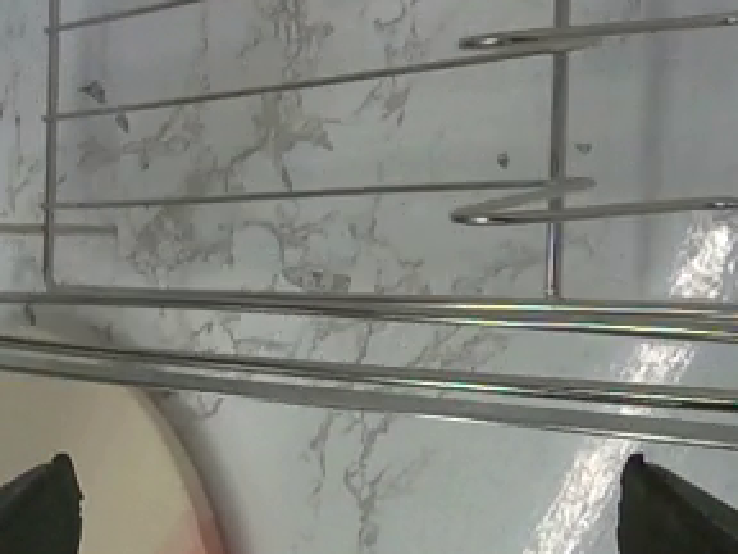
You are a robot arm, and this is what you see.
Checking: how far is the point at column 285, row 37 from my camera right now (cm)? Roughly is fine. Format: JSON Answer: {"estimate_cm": 32}
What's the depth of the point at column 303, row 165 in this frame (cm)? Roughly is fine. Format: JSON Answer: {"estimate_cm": 31}
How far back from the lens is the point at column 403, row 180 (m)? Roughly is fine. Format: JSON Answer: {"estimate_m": 0.29}
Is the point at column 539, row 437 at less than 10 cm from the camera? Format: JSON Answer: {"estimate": false}
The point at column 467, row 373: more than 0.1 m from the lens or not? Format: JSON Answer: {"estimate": true}
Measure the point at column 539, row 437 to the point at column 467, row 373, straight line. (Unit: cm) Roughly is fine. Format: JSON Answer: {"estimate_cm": 3}
